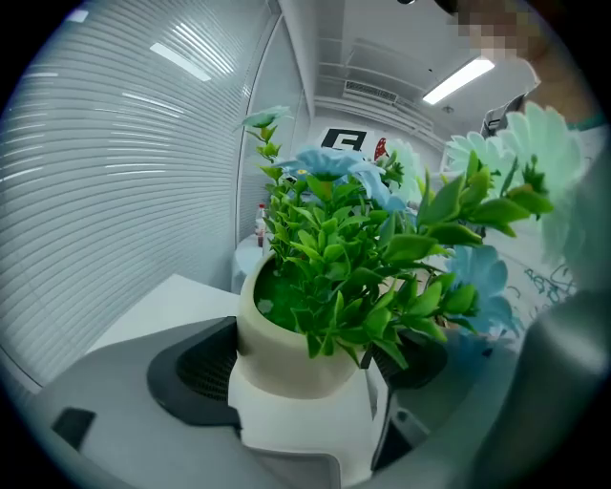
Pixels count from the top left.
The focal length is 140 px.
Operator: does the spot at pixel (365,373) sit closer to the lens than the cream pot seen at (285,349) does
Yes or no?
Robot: no
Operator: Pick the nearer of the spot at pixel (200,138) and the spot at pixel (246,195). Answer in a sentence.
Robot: The spot at pixel (200,138) sits closer.
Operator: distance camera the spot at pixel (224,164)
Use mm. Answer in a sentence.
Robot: It's 618 mm away.
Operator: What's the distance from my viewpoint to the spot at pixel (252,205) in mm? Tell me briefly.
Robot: Estimated at 1040 mm.
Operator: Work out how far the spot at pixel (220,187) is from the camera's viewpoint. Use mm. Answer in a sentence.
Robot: I'd estimate 639 mm.
